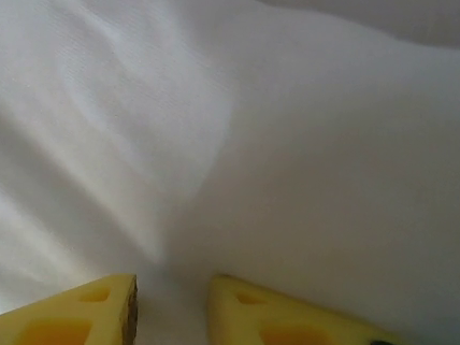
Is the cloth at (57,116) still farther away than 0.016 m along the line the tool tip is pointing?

yep

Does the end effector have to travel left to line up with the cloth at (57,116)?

yep

